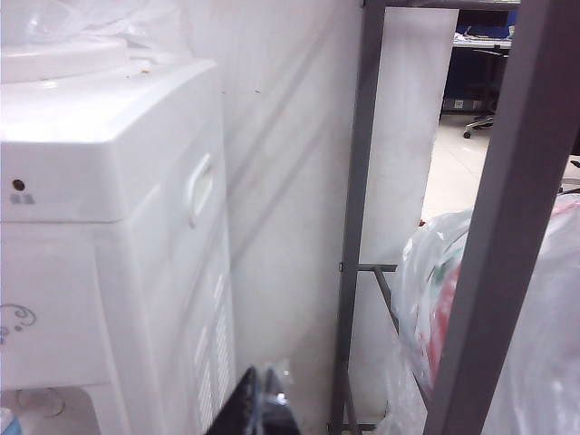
- Would lining up on the grey metal rack near [358, 227] mean heading right?
- Yes.
- How far ahead of the fingertips, along the approach axis, is the grey metal rack near [358, 227]? A rough figure will do.
- Roughly 14 in.
